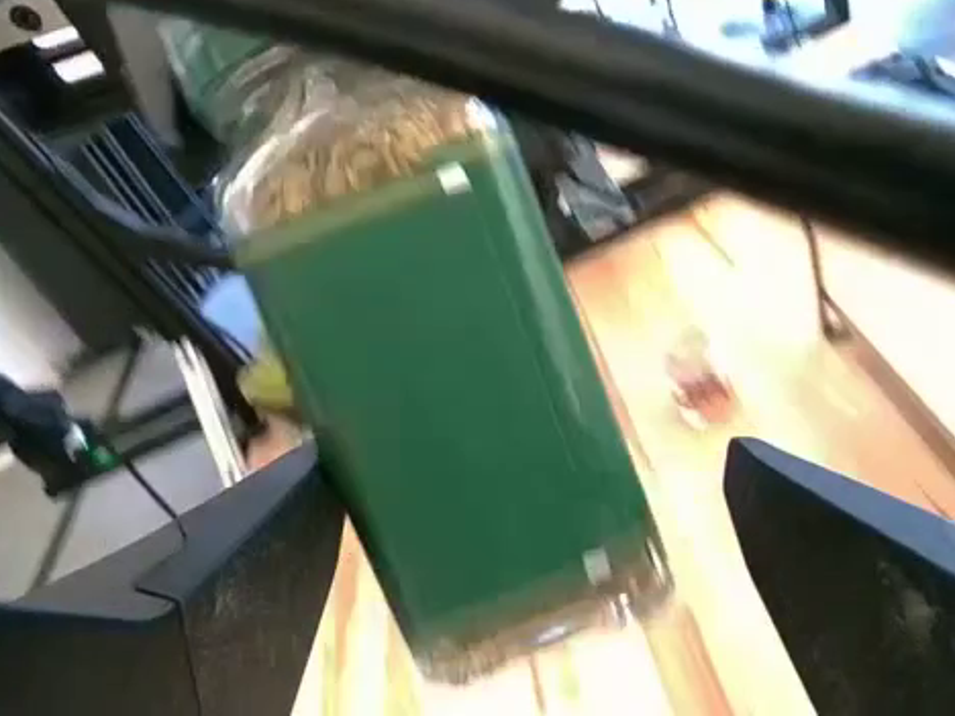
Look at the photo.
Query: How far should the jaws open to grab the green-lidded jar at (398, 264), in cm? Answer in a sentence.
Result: The physical width of the green-lidded jar at (398, 264) comes out to 4.1 centimeters.
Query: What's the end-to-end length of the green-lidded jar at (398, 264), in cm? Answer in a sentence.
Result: Measured end to end, the green-lidded jar at (398, 264) is approximately 8.3 centimeters.
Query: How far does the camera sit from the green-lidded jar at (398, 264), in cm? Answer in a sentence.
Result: The camera is separated from the green-lidded jar at (398, 264) by 9.0 centimeters.
